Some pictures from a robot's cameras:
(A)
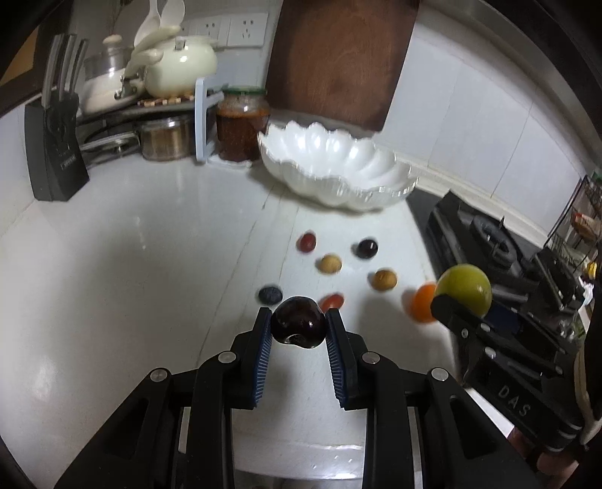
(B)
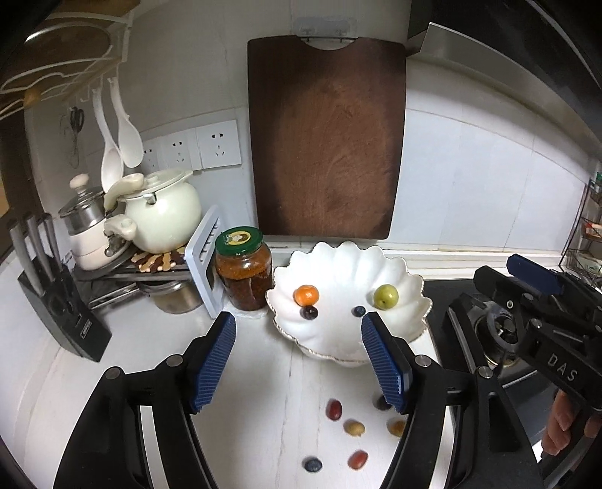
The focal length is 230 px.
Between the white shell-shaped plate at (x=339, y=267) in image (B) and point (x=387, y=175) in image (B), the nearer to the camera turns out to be point (x=387, y=175) in image (B).
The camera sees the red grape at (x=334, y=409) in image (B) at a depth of 0.268 meters.
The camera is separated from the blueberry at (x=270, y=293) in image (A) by 0.213 meters.
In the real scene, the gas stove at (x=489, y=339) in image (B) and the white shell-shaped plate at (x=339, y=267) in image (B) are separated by 0.353 meters, point to point.
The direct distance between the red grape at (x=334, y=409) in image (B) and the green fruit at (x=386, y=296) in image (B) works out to 0.218 meters.
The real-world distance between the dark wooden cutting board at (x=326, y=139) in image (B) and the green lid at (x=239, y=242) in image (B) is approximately 0.226 meters.
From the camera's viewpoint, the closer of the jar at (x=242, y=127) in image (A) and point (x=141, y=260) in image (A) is point (x=141, y=260) in image (A).
